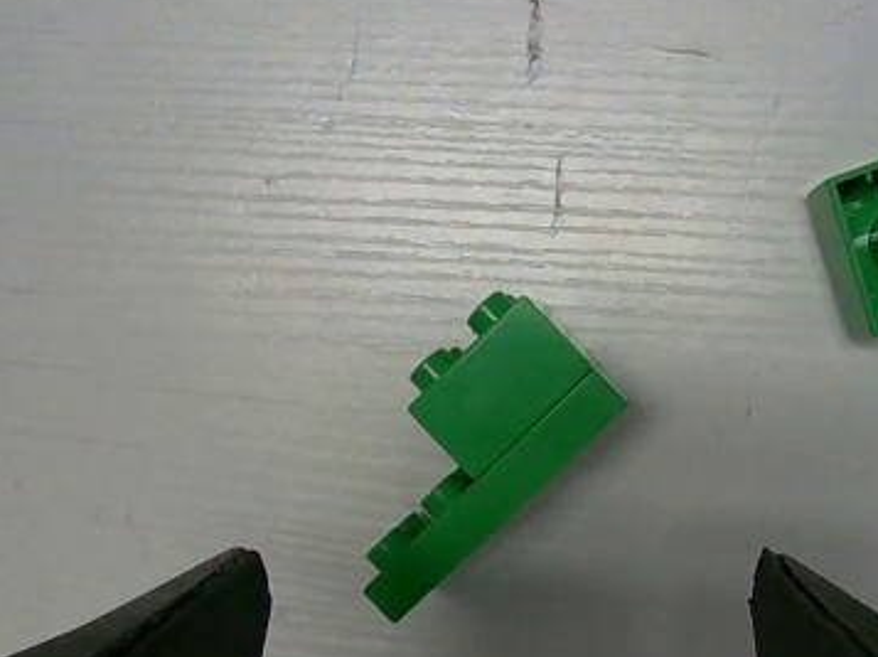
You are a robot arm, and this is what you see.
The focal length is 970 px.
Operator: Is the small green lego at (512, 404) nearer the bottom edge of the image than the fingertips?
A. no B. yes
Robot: A
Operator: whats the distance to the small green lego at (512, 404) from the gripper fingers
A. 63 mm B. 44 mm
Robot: B
